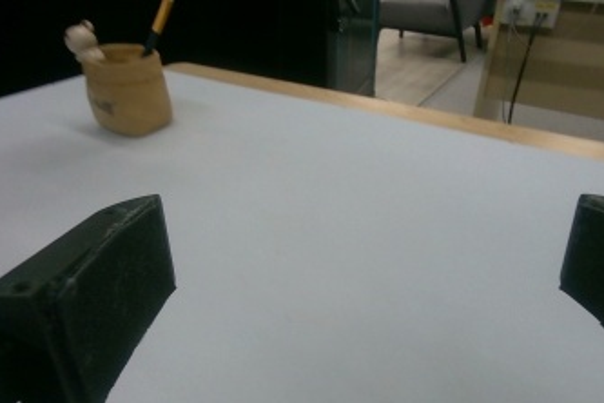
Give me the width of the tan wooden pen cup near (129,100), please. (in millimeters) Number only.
77

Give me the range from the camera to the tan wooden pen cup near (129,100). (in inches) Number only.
15.6

